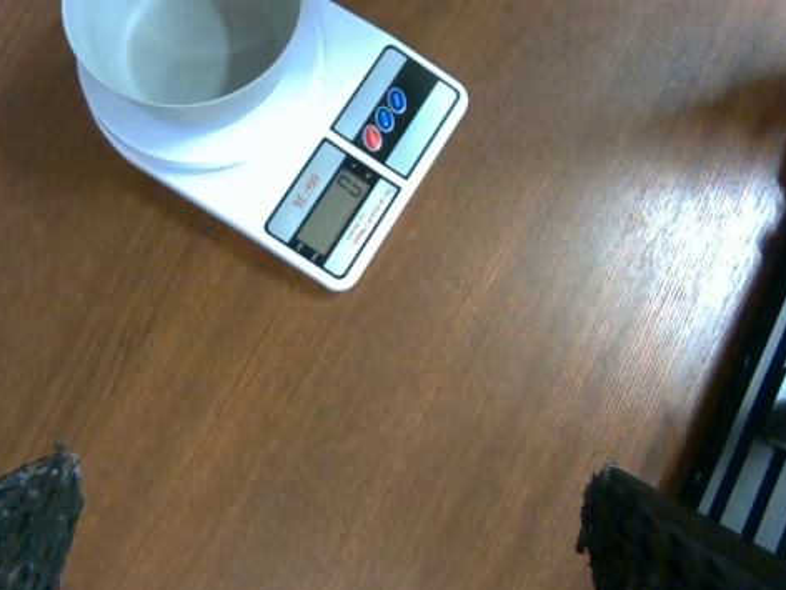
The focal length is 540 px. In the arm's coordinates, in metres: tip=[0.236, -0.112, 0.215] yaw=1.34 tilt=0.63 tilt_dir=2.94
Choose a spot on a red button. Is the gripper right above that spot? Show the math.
Red button: pixel (370, 135)
Going straight down, the gripper lands at: (346, 425)
Offset right in the picture ≈ 0.014 m
Offset up in the picture ≈ 0.173 m
Picture right, in the arm's axes = (cos(yaw), sin(yaw)) = (cos(1.34), sin(1.34)) = (0.229, 0.973)
Picture up, in the arm's axes = (-sin(yaw), cos(yaw)) = (-0.973, 0.229)
Move = offset right · picture right + offset up · picture up = 0.014 · (0.229, 0.973) + 0.173 · (-0.973, 0.229) = (-0.165, 0.053) m
Goal = tip + move = (0.236, -0.112) + (-0.165, 0.053) = (0.071, -0.059) m
Length of the move = √((-0.165)² + 0.053²) = 0.173 m
Lined up (within 0.02 m)? 0.173 ≥ 0.02, so no
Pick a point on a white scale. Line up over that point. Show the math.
White scale: pixel (303, 172)
Going straight down, the gripper lands at: (346, 425)
Offset right in the picture ≈ -0.025 m
Offset up in the picture ≈ 0.147 m
Picture right, in the arm's axes = (cos(yaw), sin(yaw)) = (cos(1.34), sin(1.34)) = (0.229, 0.973)
Picture up, in the arm's axes = (-sin(yaw), cos(yaw)) = (-0.973, 0.229)
Move = offset right · picture right + offset up · picture up = -0.025 · (0.229, 0.973) + 0.147 · (-0.973, 0.229) = (-0.149, 0.009) m
Goal = tip + move = (0.236, -0.112) + (-0.149, 0.009) = (0.087, -0.103) m
Length of the move = √((-0.149)² + 0.009²) = 0.149 m
Already lined up (within 0.02 m)? 0.149 ≥ 0.02, so no
